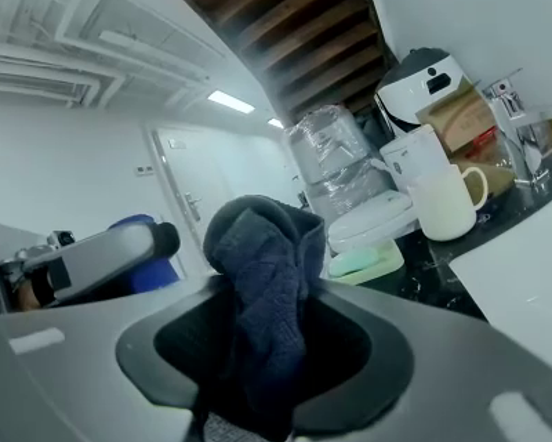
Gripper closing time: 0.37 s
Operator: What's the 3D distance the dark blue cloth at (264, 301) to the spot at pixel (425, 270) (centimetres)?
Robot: 25.0
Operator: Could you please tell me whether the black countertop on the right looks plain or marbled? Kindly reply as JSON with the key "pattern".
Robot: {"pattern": "marbled"}
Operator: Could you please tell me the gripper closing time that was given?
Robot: 0.37 s
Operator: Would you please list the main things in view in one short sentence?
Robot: In view are a dark blue cloth, a gripper, a white mug, a pitcher, a sponge-like green item, a cardboard box, a tap, a door and ceiling lights.
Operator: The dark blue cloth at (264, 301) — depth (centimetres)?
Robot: 9.5
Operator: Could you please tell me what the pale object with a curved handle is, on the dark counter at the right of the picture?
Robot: A mug
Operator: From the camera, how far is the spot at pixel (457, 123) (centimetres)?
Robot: 70.5
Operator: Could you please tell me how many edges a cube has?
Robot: 12 edges
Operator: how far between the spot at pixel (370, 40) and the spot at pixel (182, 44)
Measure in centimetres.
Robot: 195.9
